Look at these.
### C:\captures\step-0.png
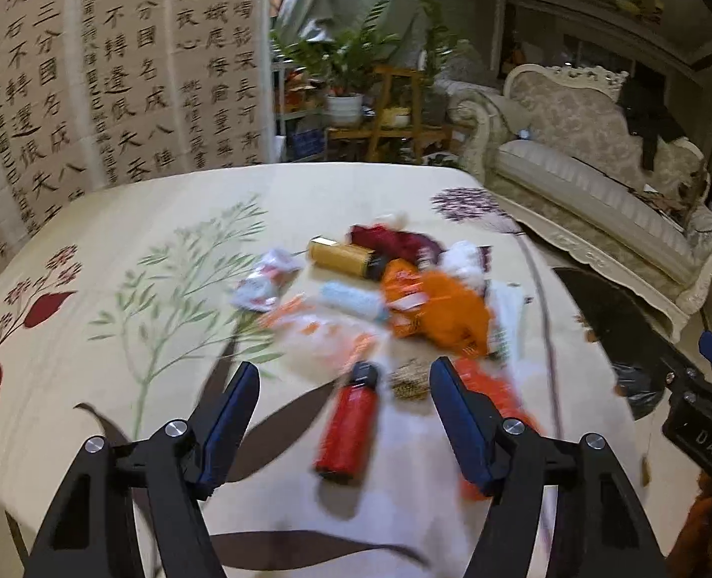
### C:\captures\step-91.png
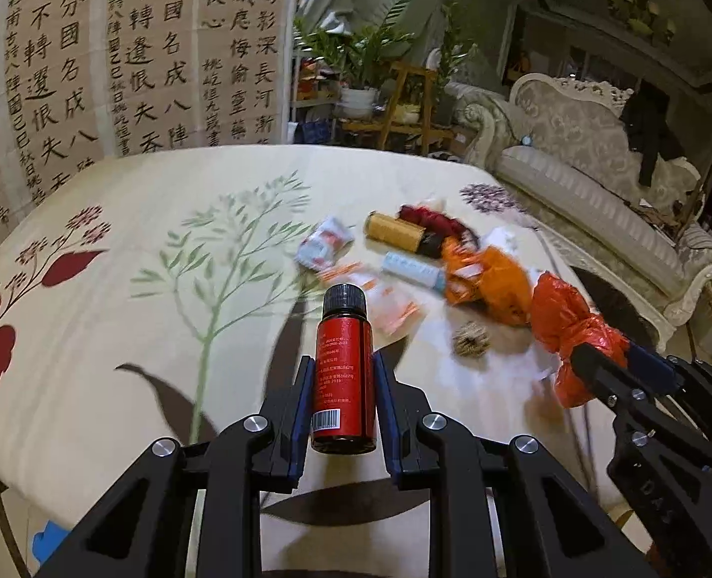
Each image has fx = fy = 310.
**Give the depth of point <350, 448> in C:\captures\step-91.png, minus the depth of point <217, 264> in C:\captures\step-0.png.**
-6.5 inches

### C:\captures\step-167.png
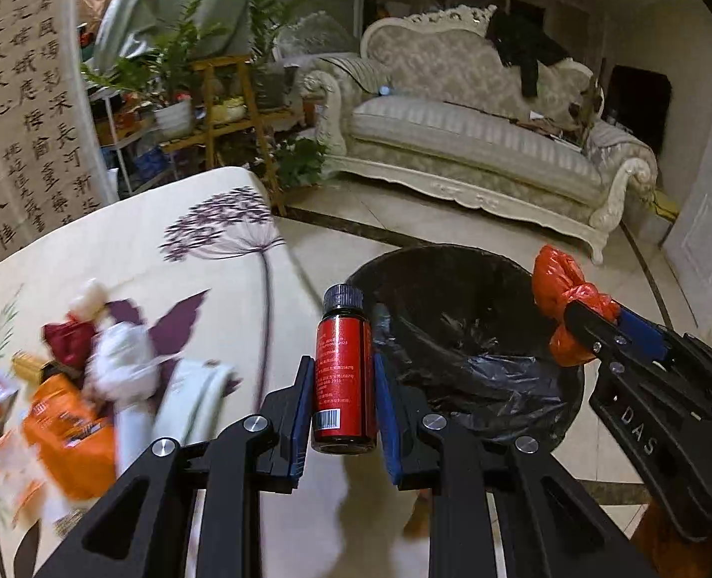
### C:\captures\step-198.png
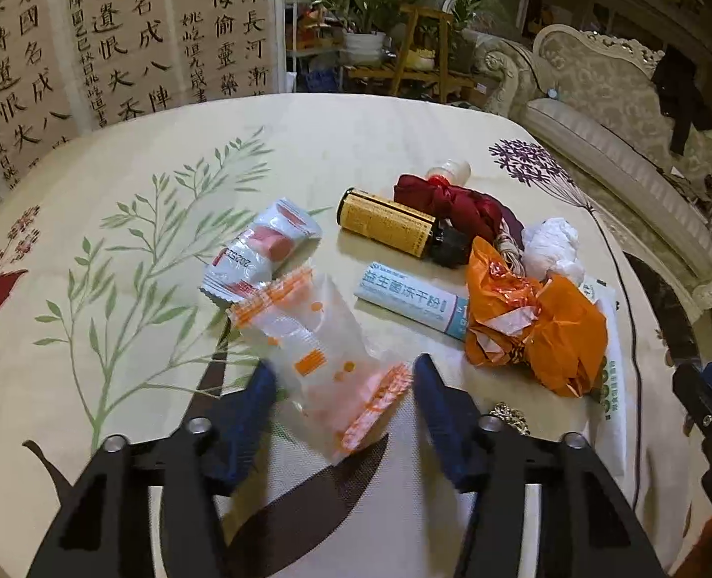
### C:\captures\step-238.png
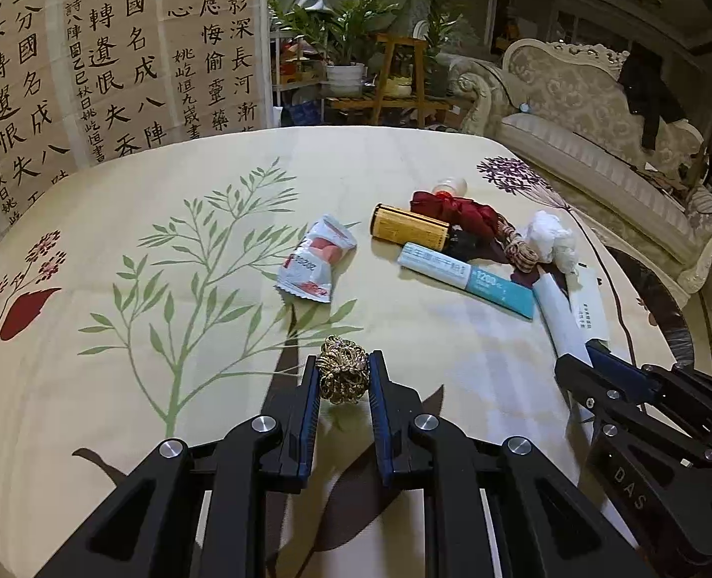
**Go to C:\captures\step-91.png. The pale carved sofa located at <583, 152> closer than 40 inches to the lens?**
No

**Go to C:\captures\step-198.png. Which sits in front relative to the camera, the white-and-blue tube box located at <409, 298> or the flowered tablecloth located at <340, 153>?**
The white-and-blue tube box

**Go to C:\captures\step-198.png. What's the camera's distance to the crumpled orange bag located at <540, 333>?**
3.9 inches

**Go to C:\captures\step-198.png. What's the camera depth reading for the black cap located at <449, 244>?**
6.0 inches

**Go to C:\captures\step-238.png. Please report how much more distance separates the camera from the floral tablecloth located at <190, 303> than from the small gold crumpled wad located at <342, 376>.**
2.3 inches

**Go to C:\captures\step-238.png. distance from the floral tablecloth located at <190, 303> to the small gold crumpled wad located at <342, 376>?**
4.4 inches

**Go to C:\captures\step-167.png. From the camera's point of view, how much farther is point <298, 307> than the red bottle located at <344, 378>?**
3.5 inches

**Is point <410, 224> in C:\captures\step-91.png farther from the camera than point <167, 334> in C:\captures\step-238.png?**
Yes

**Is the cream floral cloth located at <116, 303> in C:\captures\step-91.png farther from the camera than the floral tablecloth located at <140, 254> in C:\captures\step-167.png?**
No

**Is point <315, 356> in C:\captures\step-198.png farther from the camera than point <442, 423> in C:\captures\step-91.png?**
Yes

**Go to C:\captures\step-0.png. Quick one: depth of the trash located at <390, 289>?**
7.7 inches

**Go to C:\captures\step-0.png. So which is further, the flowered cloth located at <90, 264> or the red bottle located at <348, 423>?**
The flowered cloth

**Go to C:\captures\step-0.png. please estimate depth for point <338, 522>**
4.7 inches

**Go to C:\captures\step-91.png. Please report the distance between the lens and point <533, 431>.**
6.2 inches

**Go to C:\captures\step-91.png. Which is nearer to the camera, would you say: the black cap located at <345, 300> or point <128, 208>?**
The black cap located at <345, 300>

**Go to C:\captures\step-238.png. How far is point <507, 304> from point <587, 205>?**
59.5 inches

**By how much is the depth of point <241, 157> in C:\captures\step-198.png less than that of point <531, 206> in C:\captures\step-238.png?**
1.7 inches

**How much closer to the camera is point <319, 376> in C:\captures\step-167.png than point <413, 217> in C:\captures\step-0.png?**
9.0 inches

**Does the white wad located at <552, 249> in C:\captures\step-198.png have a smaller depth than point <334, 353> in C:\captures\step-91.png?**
No

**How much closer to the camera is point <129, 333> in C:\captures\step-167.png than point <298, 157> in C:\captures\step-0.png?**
48.6 inches

